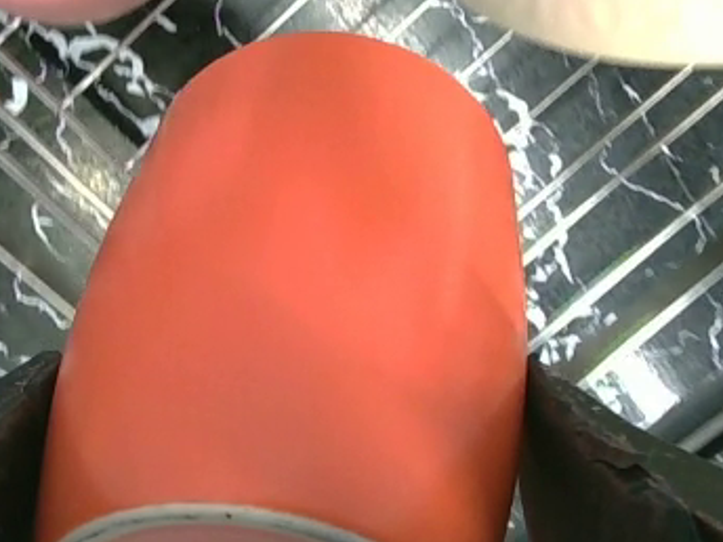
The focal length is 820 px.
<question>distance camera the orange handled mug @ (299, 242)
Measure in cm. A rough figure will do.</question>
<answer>11 cm.</answer>
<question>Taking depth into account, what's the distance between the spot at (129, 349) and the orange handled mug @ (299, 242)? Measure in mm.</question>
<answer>I'd say 27 mm.</answer>
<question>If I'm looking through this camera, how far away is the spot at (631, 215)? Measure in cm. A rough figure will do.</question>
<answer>The spot at (631, 215) sits about 37 cm away.</answer>
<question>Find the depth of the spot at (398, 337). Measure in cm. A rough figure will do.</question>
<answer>Around 11 cm.</answer>
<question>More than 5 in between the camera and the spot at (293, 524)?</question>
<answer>no</answer>
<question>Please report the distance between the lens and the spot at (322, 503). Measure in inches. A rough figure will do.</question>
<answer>Its depth is about 4 in.</answer>
